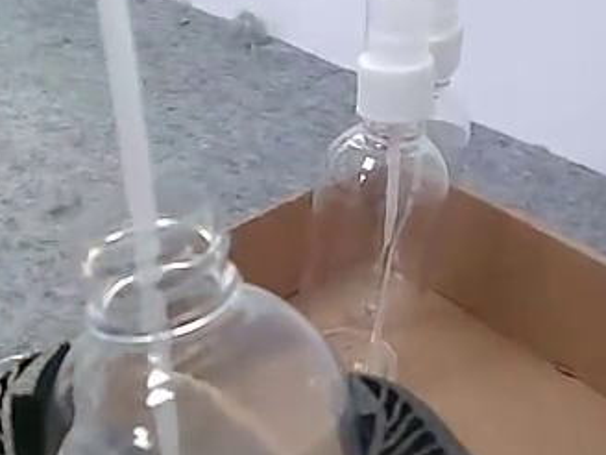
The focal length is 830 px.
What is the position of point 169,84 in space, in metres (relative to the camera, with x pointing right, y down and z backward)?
(-0.083, -0.089, -0.508)

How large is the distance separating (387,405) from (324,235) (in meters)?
0.19

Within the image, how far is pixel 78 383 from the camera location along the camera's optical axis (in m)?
0.11

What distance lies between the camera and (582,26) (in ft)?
1.47

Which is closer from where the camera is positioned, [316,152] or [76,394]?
[76,394]

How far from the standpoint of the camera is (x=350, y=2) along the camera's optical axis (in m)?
0.53

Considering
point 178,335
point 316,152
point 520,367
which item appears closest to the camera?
point 178,335

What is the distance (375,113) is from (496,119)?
0.840 feet

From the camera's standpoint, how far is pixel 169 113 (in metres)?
0.48

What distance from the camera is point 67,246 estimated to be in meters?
0.36

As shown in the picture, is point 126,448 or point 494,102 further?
point 494,102

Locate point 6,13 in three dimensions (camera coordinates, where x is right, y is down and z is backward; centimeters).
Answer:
(-20.7, -14.9, -56.7)

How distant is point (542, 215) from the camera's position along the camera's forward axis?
430mm

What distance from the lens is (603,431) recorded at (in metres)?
0.31

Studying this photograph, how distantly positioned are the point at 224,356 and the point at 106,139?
350 mm

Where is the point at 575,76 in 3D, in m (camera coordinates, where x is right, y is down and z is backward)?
(0.147, -0.082, -0.464)

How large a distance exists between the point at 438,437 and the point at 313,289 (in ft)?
0.71

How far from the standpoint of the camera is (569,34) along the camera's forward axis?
456 mm

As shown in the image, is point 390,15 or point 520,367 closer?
point 390,15

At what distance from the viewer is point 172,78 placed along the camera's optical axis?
51.3cm

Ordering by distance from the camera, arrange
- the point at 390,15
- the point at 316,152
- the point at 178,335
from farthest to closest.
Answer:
1. the point at 316,152
2. the point at 390,15
3. the point at 178,335

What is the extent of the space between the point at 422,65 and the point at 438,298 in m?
0.13

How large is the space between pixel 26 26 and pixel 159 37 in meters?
0.09
